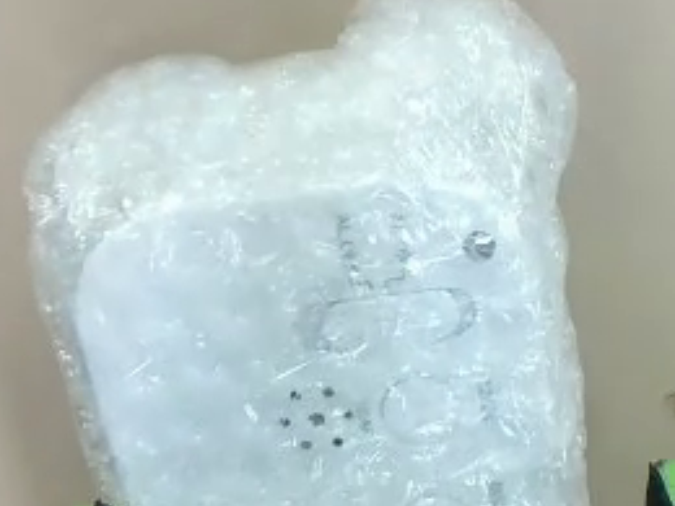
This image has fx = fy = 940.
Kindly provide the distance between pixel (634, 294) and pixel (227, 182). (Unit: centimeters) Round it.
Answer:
9
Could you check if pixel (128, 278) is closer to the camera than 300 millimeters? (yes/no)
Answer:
Yes.
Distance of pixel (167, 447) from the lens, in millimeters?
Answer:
140
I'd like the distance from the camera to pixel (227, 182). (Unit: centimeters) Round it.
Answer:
13
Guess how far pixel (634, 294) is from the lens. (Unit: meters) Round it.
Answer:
0.18
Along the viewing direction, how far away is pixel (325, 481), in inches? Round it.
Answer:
5
